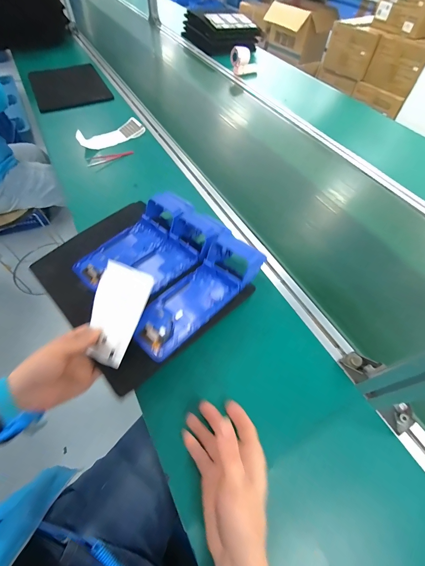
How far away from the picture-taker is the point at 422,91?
4.225 feet

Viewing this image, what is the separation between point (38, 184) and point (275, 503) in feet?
4.243

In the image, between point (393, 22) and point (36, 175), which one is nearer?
point (36, 175)

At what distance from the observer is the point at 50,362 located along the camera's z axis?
0.319 m

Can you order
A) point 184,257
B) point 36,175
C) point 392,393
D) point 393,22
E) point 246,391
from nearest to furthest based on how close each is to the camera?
point 392,393 < point 184,257 < point 246,391 < point 36,175 < point 393,22

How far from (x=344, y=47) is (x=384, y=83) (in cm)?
34.2

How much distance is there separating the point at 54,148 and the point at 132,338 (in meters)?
0.708

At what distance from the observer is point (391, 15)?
1292 mm

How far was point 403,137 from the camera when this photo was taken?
4.832 ft

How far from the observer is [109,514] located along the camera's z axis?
1.234 feet

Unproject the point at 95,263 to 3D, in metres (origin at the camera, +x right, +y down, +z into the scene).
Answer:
(-0.215, -0.035, 0.473)

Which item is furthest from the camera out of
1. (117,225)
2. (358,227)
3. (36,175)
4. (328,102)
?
(328,102)

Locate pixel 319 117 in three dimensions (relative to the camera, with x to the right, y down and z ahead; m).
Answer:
(0.738, -1.150, 1.776)

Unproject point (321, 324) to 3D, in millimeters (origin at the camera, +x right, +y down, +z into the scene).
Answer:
(198, 74, 465)

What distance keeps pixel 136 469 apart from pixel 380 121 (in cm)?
200.9

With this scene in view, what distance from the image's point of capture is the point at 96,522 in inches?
14.58

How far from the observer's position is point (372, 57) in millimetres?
1413

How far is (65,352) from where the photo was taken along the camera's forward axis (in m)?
0.329

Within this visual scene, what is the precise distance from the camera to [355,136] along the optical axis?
1677 millimetres

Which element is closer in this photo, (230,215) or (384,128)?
(230,215)

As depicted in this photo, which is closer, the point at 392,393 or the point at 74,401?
the point at 392,393

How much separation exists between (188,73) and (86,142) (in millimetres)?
1318

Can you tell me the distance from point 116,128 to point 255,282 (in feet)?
2.415
